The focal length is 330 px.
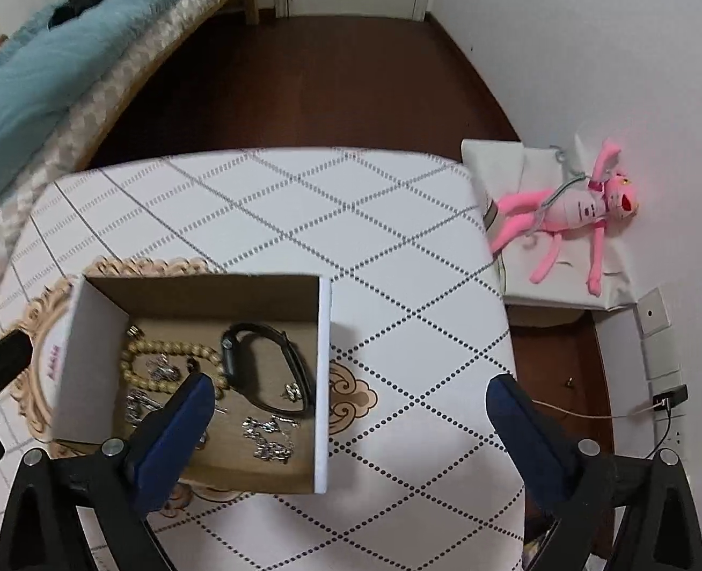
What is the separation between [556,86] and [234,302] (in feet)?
3.179

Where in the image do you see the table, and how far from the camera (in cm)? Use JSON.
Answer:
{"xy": [352, 218], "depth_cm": 28.9}

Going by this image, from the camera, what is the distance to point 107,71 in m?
0.420

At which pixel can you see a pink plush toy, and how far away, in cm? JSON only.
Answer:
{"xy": [572, 218], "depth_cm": 56.1}

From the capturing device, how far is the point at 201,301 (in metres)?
0.207

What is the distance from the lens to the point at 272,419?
0.209 metres

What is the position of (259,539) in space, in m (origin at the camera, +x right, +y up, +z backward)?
(-0.063, -0.175, -0.172)

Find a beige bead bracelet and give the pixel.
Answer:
[165,349]

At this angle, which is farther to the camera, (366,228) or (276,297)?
(366,228)

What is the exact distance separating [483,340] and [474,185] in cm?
17.2

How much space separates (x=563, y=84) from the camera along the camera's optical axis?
0.632 m

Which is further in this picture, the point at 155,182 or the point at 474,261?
the point at 155,182

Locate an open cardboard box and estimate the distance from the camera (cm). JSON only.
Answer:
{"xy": [323, 347], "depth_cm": 16.6}

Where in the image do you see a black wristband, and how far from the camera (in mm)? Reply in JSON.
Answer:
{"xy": [267, 368], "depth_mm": 226}

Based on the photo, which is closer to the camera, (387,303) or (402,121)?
(387,303)

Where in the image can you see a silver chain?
(269, 435)

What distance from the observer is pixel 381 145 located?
97.8 cm

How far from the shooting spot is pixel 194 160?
12.35 inches

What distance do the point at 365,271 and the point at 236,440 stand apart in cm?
16.3

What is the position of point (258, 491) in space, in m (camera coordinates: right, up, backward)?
(-0.044, -0.099, -0.132)

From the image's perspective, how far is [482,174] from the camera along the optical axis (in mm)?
662

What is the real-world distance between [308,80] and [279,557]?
1.401 meters

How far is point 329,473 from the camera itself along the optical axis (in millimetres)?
198
